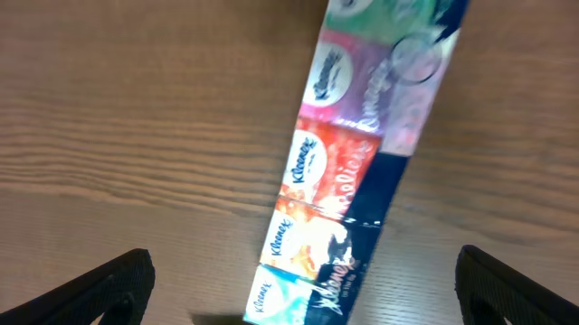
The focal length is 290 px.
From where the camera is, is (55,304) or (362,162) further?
(362,162)

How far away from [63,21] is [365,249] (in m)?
0.314

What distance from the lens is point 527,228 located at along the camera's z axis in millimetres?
225

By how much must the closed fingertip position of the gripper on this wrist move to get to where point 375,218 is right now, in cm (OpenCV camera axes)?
(5.5, 0.2, 9.1)

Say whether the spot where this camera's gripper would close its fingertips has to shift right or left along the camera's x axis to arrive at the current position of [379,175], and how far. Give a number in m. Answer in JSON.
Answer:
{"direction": "right", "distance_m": 0.055}

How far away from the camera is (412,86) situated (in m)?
0.168

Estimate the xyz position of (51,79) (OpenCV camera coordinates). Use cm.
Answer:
(-22.2, -7.7, 26.8)

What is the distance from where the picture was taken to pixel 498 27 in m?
0.202

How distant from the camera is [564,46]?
0.648 feet

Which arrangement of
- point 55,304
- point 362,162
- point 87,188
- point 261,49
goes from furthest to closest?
point 87,188, point 261,49, point 362,162, point 55,304

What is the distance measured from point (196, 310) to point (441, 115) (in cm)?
28.6

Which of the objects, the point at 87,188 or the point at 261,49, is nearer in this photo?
the point at 261,49

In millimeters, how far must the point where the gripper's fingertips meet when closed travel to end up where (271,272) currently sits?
121

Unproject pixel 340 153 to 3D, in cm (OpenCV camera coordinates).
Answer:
(3.0, -0.6, 18.1)

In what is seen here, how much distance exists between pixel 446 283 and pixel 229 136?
22.1cm

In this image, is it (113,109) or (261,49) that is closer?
(261,49)

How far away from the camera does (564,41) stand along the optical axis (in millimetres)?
197

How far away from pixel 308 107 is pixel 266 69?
73 mm

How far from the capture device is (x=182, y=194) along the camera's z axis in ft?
0.882

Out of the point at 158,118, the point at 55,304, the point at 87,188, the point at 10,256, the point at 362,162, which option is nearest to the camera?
the point at 55,304

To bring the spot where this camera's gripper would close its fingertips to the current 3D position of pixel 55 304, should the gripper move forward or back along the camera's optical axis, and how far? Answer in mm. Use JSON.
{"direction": "back", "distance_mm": 35}

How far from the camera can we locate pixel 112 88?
0.852 ft

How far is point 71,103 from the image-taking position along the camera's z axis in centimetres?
27.0

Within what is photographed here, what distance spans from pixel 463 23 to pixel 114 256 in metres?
0.371

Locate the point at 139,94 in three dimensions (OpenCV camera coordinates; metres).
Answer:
(-0.133, -0.061, 0.256)

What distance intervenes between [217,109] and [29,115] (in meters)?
0.193

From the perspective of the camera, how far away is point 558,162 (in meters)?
0.212
